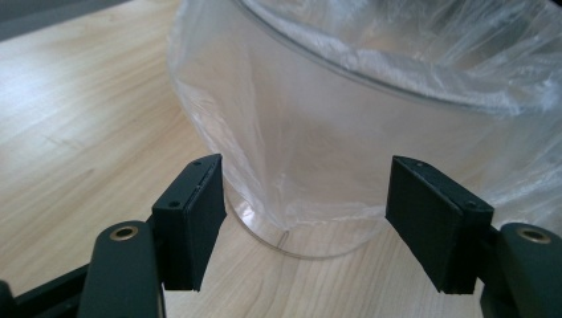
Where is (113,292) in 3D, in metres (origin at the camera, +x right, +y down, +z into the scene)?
(-0.030, 0.024, 0.051)

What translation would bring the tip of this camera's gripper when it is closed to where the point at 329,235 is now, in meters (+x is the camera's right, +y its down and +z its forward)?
(0.028, 0.052, 0.111)

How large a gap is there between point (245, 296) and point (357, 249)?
3.60 inches

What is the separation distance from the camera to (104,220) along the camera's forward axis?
0.196m

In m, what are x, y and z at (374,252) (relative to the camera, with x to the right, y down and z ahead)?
(0.073, 0.073, 0.224)

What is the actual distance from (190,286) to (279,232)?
14.5cm

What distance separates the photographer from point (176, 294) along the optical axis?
17.8cm

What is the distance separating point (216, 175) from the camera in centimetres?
9.6

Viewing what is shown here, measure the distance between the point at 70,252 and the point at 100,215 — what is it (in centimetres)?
2.8

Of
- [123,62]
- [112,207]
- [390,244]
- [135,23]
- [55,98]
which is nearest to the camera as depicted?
[112,207]

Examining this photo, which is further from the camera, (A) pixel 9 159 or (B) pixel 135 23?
(B) pixel 135 23

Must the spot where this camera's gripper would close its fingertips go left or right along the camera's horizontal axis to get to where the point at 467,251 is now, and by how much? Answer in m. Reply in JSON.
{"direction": "right", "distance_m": 0.034}

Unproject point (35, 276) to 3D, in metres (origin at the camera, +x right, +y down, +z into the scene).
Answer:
(-0.145, 0.069, 0.169)

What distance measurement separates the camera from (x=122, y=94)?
10.71 inches

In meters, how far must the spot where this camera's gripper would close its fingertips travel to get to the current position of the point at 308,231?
0.120

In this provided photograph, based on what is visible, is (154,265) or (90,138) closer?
(154,265)

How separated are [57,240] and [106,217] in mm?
29

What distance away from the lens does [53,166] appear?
21.3 centimetres

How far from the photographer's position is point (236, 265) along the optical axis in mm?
196

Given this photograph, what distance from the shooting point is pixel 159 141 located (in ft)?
0.812

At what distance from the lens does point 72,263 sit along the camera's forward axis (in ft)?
0.580

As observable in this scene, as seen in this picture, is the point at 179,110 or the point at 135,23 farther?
the point at 135,23

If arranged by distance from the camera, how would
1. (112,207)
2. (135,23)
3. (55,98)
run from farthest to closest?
(135,23) > (55,98) > (112,207)

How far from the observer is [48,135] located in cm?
22.9

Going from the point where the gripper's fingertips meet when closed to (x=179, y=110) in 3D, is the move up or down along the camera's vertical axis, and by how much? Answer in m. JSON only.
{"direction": "up", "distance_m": 0.054}

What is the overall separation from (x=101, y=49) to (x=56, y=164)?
0.154m

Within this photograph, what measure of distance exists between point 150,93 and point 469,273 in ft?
0.946
